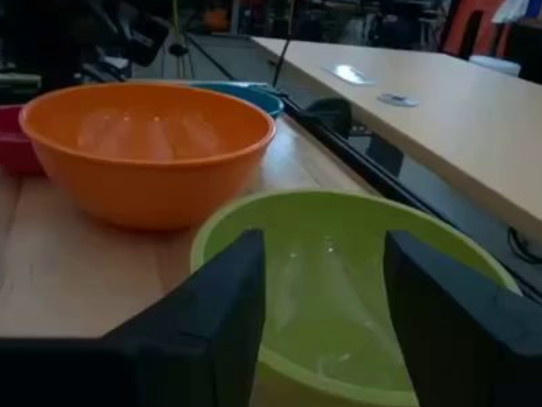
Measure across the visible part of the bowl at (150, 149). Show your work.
Physical size ~ 17.5 cm
Opposite edges: (38, 156), (262, 156)
Apparent size = 262 - 38 = 224 px
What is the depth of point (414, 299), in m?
0.09
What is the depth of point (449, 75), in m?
1.13
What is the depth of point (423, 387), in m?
0.08
